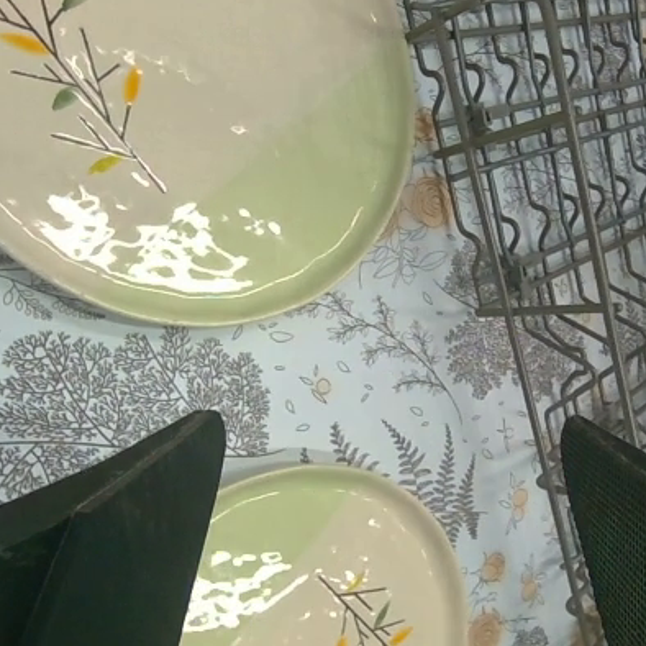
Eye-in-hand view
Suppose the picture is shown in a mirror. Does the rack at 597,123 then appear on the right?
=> no
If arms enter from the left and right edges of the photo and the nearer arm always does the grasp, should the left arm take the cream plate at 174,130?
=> yes
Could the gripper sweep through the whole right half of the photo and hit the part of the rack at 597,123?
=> yes
